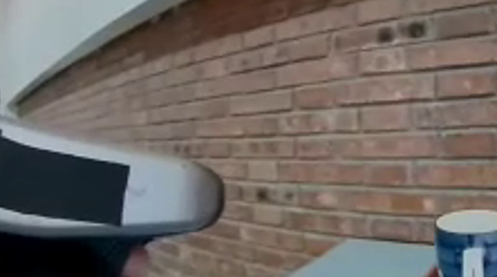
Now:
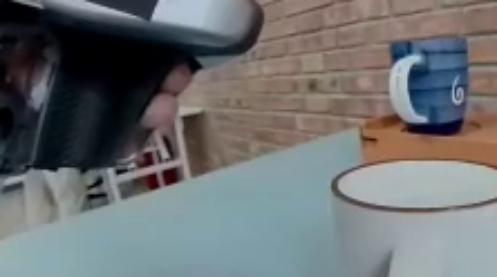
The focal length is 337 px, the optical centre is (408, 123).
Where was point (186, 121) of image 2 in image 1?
hidden
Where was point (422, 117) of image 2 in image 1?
out of view
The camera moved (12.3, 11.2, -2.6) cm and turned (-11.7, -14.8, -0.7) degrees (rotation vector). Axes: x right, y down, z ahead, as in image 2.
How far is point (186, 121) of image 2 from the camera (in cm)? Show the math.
Same point in image 1: hidden, so can't triangulate
Depth by eye: about 172.2 cm
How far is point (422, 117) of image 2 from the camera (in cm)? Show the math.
Same point in image 1: out of view, so can't triangulate
Depth by eye: about 30.5 cm
